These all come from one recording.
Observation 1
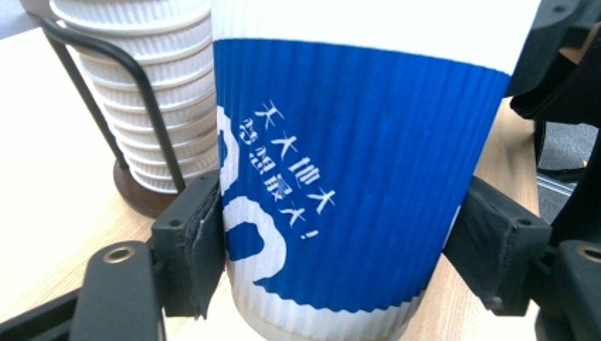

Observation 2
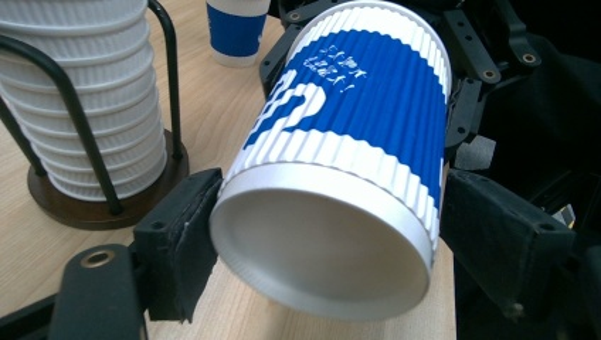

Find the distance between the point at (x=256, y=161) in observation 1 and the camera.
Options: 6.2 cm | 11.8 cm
6.2 cm
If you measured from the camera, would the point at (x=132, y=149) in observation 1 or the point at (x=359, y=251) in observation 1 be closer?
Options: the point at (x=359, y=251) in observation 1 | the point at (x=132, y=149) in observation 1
the point at (x=359, y=251) in observation 1
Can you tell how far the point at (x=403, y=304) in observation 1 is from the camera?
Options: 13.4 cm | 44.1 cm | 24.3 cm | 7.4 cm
7.4 cm
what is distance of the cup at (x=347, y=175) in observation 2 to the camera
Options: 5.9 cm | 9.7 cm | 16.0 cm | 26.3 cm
5.9 cm
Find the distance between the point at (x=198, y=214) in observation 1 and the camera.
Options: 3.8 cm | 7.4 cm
7.4 cm
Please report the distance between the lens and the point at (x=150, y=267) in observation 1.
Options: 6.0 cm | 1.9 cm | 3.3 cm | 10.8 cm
6.0 cm
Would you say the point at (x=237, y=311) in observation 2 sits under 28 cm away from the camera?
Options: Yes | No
Yes
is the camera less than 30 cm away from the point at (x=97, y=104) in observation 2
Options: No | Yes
Yes
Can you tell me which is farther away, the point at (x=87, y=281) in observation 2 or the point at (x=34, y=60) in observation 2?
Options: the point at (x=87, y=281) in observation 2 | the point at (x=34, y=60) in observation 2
the point at (x=34, y=60) in observation 2
